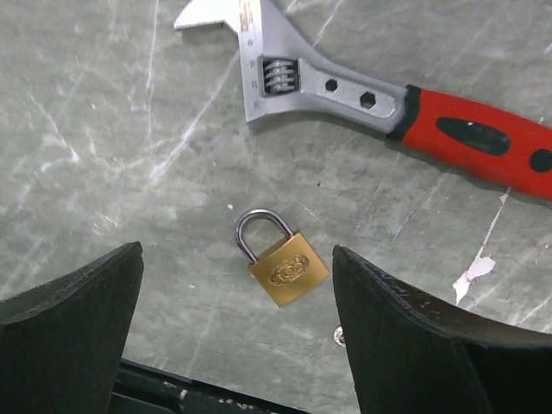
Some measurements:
**Question:** how far away is the spot at (267, 269) from the camera in this shot
**Answer:** 213mm

**Question:** please estimate depth for the red-handled adjustable wrench at pixel (421, 112)
**Answer:** 195mm

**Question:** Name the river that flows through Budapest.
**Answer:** The Danube

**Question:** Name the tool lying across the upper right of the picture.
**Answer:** It is an adjustable wrench with a red and black handle.

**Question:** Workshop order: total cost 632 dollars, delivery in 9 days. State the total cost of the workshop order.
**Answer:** The total cost of the workshop order is 632 dollars.

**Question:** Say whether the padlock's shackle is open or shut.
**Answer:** The padlock's shackle is shut.

**Question:** Could you tell me how far apart the point at pixel (475, 269) and the brass padlock at pixel (288, 269) really are?
**Answer:** 114mm

**Question:** What's the range from the camera to the brass padlock at pixel (288, 269)?
**Answer:** 213mm

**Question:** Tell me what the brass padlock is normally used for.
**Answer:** It is used to lock things such as gates, lockers or boxes.

